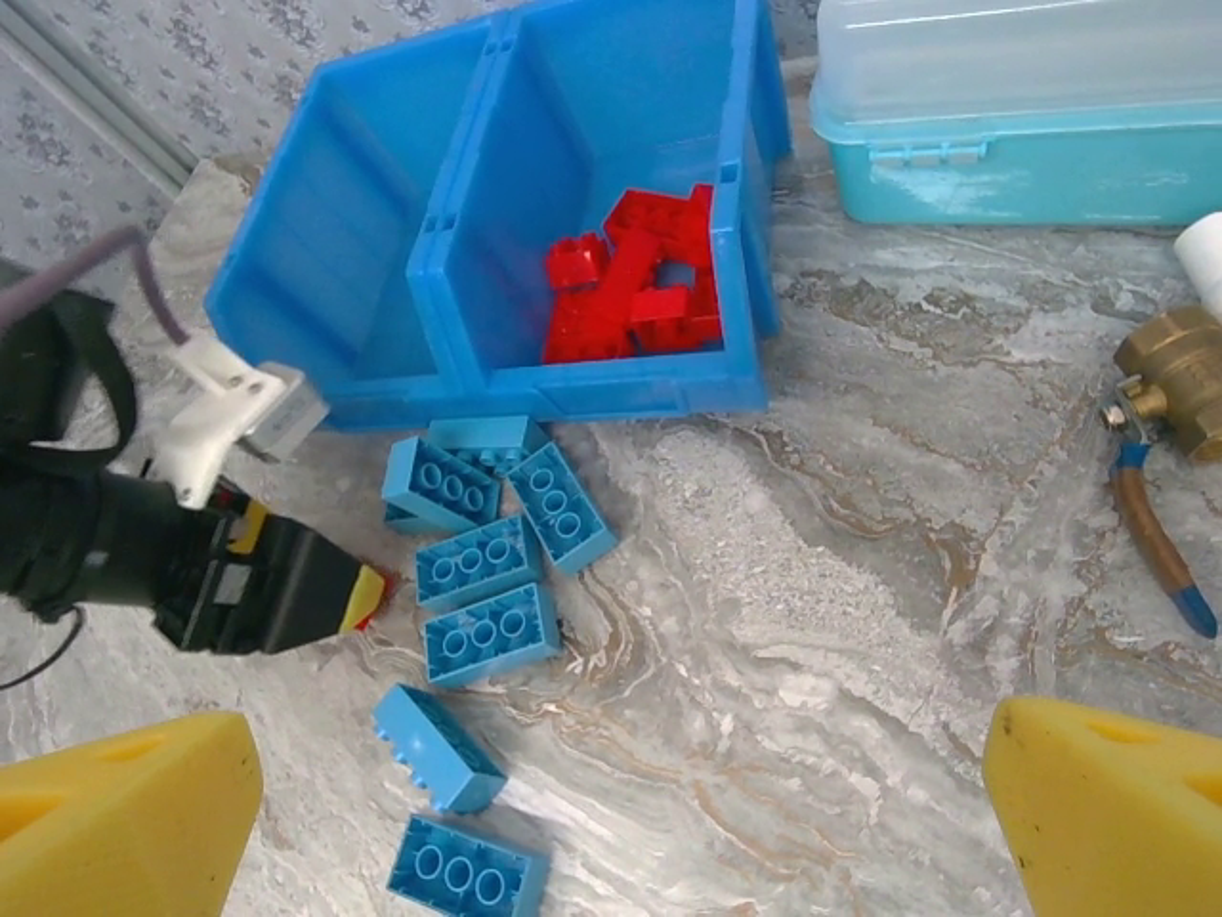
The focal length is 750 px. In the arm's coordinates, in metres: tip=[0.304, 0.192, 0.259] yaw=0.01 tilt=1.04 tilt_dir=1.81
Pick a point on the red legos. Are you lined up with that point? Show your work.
Red legos: pixel (642, 279)
Going straight down, the gripper lands at: (849, 854)
Offset right in the image ≈ -0.057 m
Offset up in the image ≈ 0.282 m
Image right, in the arm's axes = (cos(yaw), sin(yaw)) = (cos(0.01), sin(0.01)) = (1.000, 0.010)
Image up, in the arm's axes = (-sin(yaw), cos(yaw)) = (-0.010, 1.000)
Move = offset right × image right + offset up × image up = -0.057 × (1.000, 0.010) + 0.282 × (-0.010, 1.000) = (-0.060, 0.281) m
New position = tip + move = (0.304, 0.192) + (-0.060, 0.281) = (0.244, 0.473) m
Distance to move = √((-0.060)² + 0.281²) = 0.287 m
Lined up (within 0.02 m)? 0.287 ≥ 0.02, so no
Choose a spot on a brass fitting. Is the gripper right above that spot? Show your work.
Brass fitting: pixel (1175, 381)
Going straight down, the gripper lands at: (849, 854)
Offset right in the image ≈ 0.159 m
Offset up in the image ≈ 0.158 m
Image right, in the arm's axes = (cos(yaw), sin(yaw)) = (cos(0.01), sin(0.01)) = (1.000, 0.010)
Image up, in the arm's axes = (-sin(yaw), cos(yaw)) = (-0.010, 1.000)
Move = offset right × image right + offset up × image up = 0.159 × (1.000, 0.010) + 0.158 × (-0.010, 1.000) = (0.157, 0.160) m
New position = tip + move = (0.304, 0.192) + (0.157, 0.160) = (0.461, 0.352) m
Distance to move = √(0.157² + 0.160²) = 0.224 m
Lined up (within 0.02 m)? 0.224 ≥ 0.02, so no
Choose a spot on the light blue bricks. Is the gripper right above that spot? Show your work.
Light blue bricks: pixel (487, 575)
Going straight down, the gripper lands at: (849, 854)
Offset right in the image ≈ -0.156 m
Offset up in the image ≈ 0.133 m
Image right, in the arm's axes = (cos(yaw), sin(yaw)) = (cos(0.01), sin(0.01)) = (1.000, 0.010)
Image up, in the arm's axes = (-sin(yaw), cos(yaw)) = (-0.010, 1.000)
Move = offset right × image right + offset up × image up = -0.156 × (1.000, 0.010) + 0.133 × (-0.010, 1.000) = (-0.157, 0.131) m
New position = tip + move = (0.304, 0.192) + (-0.157, 0.131) = (0.147, 0.323) m
Distance to move = √((-0.157)² + 0.131²) = 0.204 m
Lined up (within 0.02 m)? 0.204 ≥ 0.02, so no
